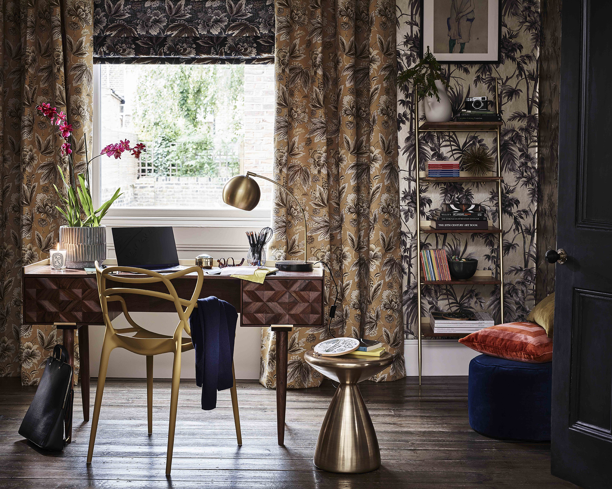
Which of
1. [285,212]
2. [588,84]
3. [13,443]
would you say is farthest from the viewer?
[285,212]

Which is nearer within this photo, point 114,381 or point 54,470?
point 54,470

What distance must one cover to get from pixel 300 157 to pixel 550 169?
154 cm

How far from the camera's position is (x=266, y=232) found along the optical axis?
293 cm

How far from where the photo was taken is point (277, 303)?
8.16ft

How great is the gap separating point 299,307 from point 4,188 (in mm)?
2200

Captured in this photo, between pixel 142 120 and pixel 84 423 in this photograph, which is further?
pixel 142 120

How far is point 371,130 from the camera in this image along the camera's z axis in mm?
3350

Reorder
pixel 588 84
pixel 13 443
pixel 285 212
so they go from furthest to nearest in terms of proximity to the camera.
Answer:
pixel 285 212
pixel 13 443
pixel 588 84

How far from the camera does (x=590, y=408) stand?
1.99 metres

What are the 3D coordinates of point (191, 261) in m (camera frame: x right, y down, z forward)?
(-0.65, 0.09, 2.99)

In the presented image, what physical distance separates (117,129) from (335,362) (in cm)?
237

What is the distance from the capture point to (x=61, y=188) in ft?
10.9

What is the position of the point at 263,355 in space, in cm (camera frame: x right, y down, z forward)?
(-27, 71, 336)

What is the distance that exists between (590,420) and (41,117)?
3.35 meters

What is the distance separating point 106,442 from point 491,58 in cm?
315

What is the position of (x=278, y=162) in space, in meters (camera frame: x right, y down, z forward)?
(-0.17, -0.51, 3.27)

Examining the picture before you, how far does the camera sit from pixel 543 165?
3357 millimetres

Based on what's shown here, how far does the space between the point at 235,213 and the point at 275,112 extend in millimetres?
730

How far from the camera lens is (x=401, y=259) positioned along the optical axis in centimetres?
344

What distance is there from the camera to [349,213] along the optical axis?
3.34 m

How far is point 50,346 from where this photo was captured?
3.31m

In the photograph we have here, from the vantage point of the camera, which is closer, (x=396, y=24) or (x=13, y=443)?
(x=13, y=443)
